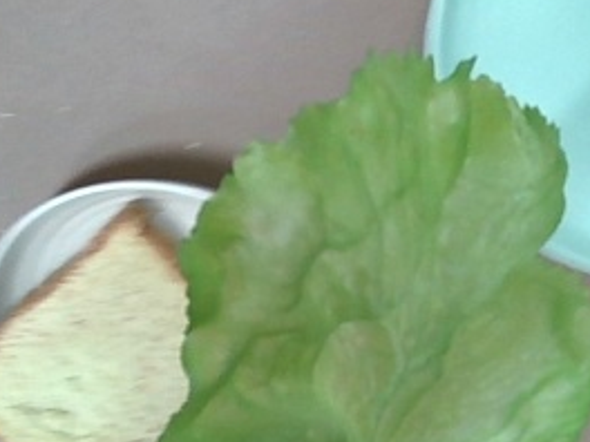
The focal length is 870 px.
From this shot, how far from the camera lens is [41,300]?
0.434 metres

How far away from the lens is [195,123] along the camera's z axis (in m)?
0.403

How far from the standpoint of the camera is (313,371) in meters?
0.161

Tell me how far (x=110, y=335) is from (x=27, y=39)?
0.146 meters

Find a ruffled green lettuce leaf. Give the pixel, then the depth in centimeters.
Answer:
(376,306), 15.9 centimeters

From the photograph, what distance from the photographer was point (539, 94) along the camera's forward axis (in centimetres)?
35.1

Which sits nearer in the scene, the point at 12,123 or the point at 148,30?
the point at 148,30

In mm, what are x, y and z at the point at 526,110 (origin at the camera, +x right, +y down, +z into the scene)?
(42, -20, 155)

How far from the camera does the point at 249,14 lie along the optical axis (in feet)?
1.218

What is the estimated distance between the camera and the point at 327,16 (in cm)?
36.4

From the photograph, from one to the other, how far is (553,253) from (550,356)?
21.6 centimetres

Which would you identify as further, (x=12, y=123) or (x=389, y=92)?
(x=12, y=123)

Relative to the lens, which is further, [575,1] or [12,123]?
[12,123]

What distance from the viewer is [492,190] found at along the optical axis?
0.155 metres

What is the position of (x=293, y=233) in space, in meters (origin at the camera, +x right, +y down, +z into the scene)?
(0.000, 0.002, 0.157)

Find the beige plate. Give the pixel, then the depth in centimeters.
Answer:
[27,264], 44.6 centimeters

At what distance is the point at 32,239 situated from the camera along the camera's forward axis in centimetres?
43.4

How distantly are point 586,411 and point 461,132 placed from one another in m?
0.060

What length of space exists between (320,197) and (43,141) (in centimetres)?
29.8
